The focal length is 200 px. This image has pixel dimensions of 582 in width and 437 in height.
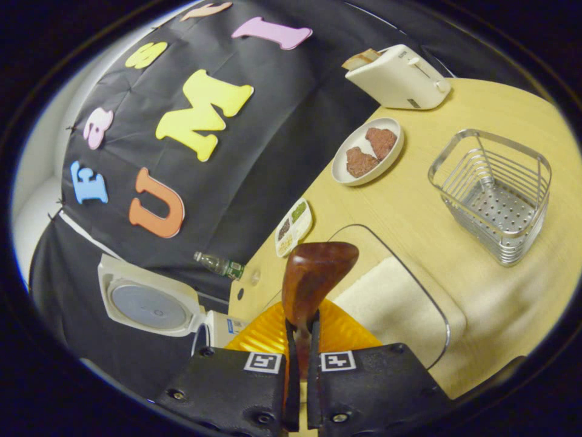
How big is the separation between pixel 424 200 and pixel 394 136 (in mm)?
182

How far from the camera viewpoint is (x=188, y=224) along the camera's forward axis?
0.783m

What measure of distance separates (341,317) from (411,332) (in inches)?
4.80

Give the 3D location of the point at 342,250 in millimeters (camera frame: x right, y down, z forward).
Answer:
(22, 16, 81)

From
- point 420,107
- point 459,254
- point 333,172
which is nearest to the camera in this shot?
point 459,254

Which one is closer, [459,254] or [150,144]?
[459,254]

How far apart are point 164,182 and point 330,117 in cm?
71.7

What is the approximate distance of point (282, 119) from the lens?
0.584 meters

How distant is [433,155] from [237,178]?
0.628m

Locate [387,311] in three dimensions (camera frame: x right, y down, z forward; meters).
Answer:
(0.114, 0.125, 0.187)

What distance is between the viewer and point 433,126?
0.243 meters

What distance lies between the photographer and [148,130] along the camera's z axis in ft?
1.912

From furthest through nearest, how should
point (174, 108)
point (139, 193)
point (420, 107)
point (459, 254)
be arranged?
point (139, 193)
point (174, 108)
point (420, 107)
point (459, 254)

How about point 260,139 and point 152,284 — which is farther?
point 260,139

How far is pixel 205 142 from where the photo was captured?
0.630m

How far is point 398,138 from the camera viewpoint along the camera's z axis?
0.288 metres

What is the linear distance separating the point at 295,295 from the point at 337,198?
1.207 ft

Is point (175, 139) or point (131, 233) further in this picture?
point (131, 233)

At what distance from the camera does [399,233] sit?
23.9 centimetres

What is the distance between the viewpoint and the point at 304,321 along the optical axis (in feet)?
0.325

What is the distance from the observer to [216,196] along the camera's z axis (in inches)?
28.65

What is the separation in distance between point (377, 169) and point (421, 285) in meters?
0.232

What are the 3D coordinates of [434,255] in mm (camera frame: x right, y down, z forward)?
(163, 47, 175)
